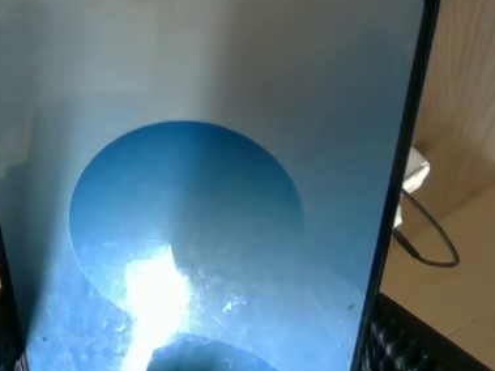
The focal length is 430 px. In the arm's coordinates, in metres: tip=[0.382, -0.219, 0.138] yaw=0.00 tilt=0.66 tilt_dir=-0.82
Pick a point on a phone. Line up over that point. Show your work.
Phone: at (191, 68)
Spot straight below the gripper: (188, 315)
Offset right in the picture ≈ 0.012 m
Offset up in the picture ≈ 0.050 m
Picture right, in the arm's axes = (cos(yaw), sin(yaw)) = (cos(0.00), sin(0.00)) = (1.000, 0.000)
Picture up, in the arm's axes = (-sin(yaw), cos(yaw)) = (0.000, 1.000)
Move = offset right × picture right + offset up × picture up = 0.012 × (1.000, 0.000) + 0.050 × (0.000, 1.000) = (0.012, 0.050) m
New position = tip + move = (0.382, -0.219) + (0.012, 0.050) = (0.394, -0.169) m
Length of the move = √(0.012² + 0.050²) = 0.051 m
Already lined up (within 0.02 m)? 0.051 ≥ 0.02, so no
